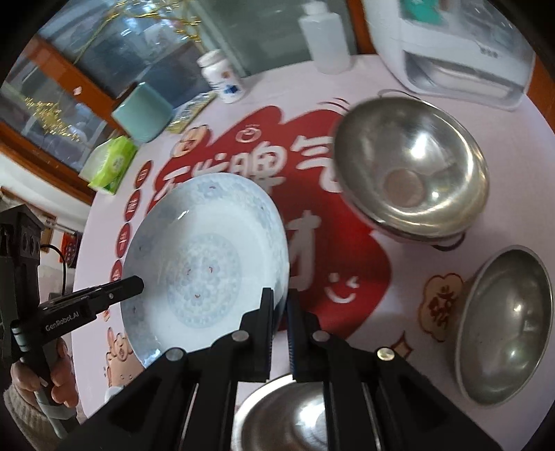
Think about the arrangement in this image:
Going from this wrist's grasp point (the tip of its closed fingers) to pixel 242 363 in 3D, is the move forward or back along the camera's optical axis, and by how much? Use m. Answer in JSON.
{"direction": "back", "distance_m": 0.060}

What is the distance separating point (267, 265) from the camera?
0.475ft

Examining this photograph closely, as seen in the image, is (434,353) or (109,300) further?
(109,300)

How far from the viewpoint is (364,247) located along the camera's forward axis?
168mm

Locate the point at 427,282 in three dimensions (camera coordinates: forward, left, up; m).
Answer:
(0.139, -0.122, -0.036)

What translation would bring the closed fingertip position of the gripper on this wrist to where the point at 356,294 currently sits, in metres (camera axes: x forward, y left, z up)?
(0.030, -0.062, -0.008)

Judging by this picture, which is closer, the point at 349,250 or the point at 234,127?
the point at 349,250

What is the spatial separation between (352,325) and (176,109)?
531 mm

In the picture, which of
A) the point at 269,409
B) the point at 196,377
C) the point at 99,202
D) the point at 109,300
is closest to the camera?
the point at 196,377

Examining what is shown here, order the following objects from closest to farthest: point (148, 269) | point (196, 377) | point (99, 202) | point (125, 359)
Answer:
point (196, 377) → point (148, 269) → point (125, 359) → point (99, 202)

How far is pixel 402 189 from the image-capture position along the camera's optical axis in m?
0.142

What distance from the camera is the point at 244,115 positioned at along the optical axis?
11.10 inches

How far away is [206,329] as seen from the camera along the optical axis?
0.151 m

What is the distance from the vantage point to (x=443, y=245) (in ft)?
0.465

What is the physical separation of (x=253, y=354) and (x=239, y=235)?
10.5 cm

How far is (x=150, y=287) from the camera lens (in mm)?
180

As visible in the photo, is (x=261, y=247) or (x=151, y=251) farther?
(x=151, y=251)

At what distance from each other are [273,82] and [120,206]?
379mm

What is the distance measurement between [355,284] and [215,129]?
0.299m

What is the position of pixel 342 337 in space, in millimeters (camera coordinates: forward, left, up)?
(151, -52, -79)

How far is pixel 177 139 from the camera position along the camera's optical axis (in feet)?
1.095

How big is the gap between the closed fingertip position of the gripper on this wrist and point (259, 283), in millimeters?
22

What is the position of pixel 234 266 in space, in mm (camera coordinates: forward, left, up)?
(159, 34, -21)

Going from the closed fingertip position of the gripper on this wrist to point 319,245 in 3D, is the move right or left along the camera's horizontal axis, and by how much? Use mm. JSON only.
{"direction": "right", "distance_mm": 35}

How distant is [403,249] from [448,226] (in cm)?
5.7

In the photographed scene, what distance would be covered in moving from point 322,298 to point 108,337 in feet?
1.199

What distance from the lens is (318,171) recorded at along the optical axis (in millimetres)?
206
